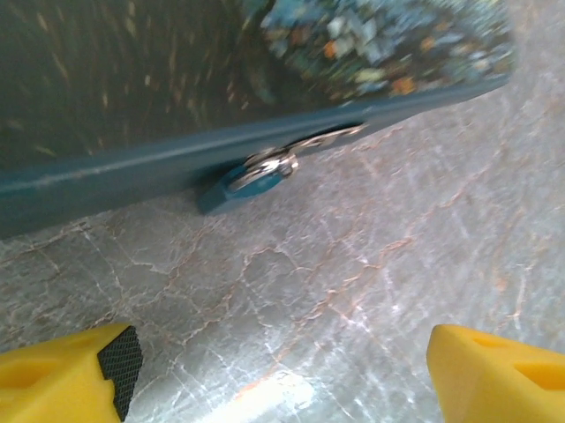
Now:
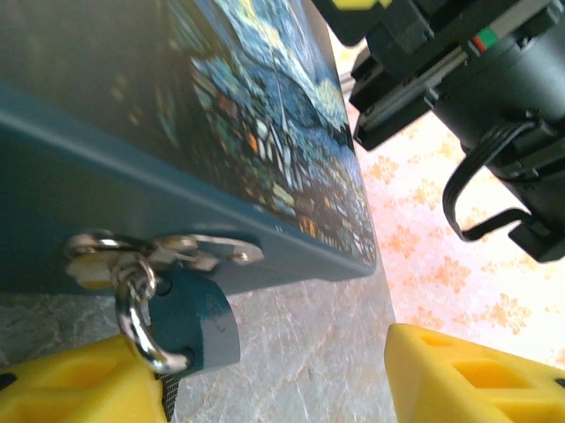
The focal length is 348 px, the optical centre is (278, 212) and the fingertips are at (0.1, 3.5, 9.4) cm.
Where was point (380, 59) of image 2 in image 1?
out of view
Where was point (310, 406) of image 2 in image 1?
[470, 227]
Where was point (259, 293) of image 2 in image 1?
[400, 131]
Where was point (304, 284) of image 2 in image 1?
[456, 111]
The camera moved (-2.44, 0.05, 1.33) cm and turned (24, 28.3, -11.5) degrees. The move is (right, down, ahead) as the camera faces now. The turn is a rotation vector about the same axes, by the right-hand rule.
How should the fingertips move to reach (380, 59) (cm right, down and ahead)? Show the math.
In image 1: out of view, so can't triangulate
Depth ~ 12.1 cm
Right of the camera = (x - centre x) * depth / focal length = (380 - 278) * 12.1 / 348 = 3.5 cm
Down from the camera = (y - centre y) * depth / focal length = (59 - 212) * 12.1 / 348 = -5.3 cm
Offset = (right, down, depth) - fingertips = (3.5, -5.3, 12.1) - (0.1, 3.5, 9.4) = (3.4, -8.8, 2.7) cm
Would closing now pinch that exact spot? no
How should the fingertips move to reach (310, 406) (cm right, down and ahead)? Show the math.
In image 1: (470, 227)
Lens distortion: small
With the camera's turn undone = (470, 227) rotated by (-24, -28.3, 11.5) degrees = (269, 397)
Shift in x = 269 - 310 = -41 px
Pixels from centre = 269 - 278 = -9 px
Depth = (focal length * move right - pixels from centre * move ahead) / shift = (348 * (-2.44) - (-9) * 1.33) / (-41) = (-849.12 - (-11.97)) / (-41) = -837.15 / (-41) = 20.4 cm
Right of the camera = (x - centre x) * depth / focal length = (310 - 278) * 20.4 / 348 = 1.9 cm
Down from the camera = (y - centre y) * depth / focal length = (406 - 212) * 20.4 / 348 = 11.4 cm
Offset = (right, down, depth) - fingertips = (1.9, 11.4, 20.4) - (0.1, 3.5, 9.4) = (1.8, 7.9, 11.0) cm
Would closing now pinch that exact spot? no
